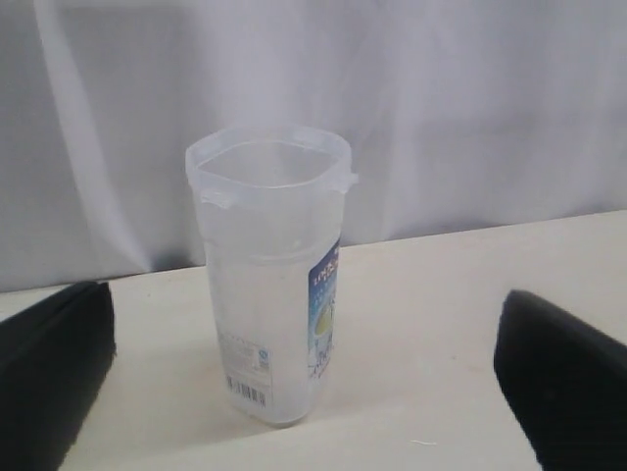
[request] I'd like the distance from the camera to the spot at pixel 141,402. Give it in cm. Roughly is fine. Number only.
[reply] 31
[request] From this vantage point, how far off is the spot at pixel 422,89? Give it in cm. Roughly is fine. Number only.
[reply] 41
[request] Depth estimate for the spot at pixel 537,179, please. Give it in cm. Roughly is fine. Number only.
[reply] 49
